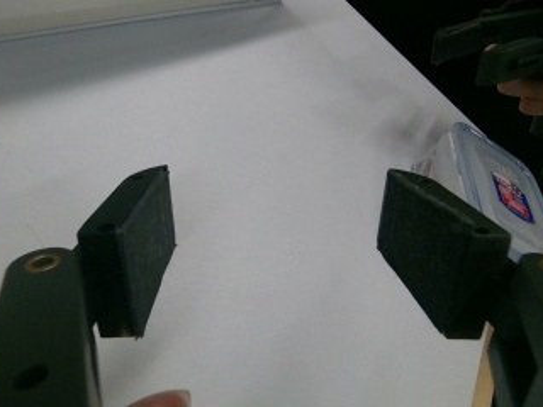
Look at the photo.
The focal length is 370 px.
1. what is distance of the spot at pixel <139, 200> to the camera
around 8.3 centimetres
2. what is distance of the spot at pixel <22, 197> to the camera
around 14.9 centimetres
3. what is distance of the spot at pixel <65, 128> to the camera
around 17.8 centimetres
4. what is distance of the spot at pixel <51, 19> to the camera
around 19.6 centimetres
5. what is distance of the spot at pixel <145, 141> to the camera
around 19.9 centimetres
